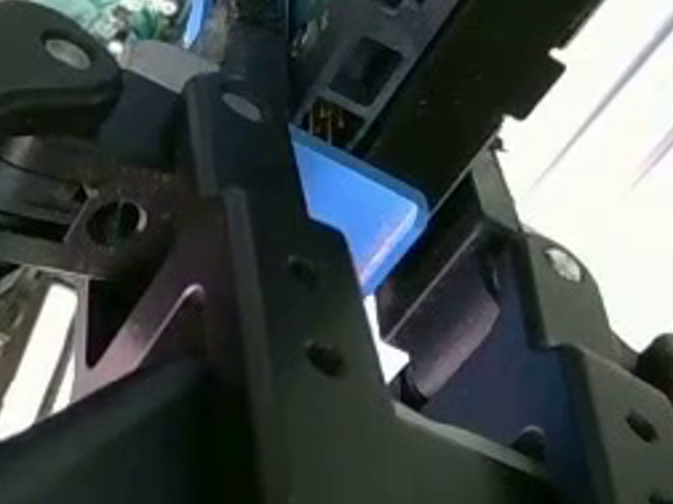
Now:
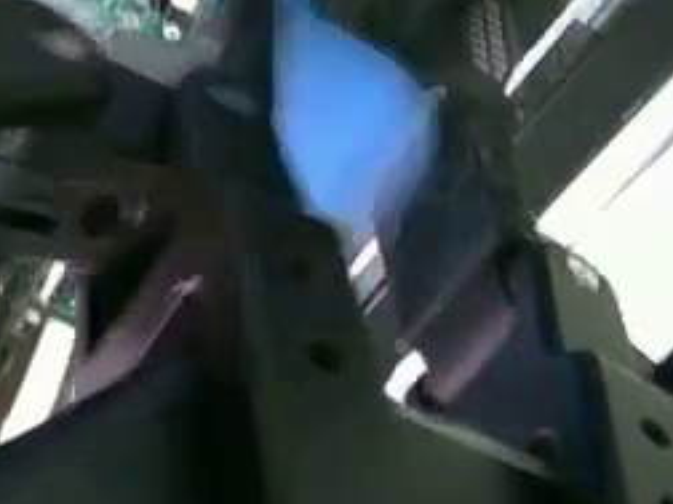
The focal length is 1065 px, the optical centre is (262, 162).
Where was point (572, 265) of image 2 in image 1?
moved
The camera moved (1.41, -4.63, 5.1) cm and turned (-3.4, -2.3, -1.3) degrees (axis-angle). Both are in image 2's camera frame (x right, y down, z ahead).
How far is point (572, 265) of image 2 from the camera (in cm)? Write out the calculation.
Match in image 1: it moved, so can't triangulate
Estimated depth ≈ 12.3 cm
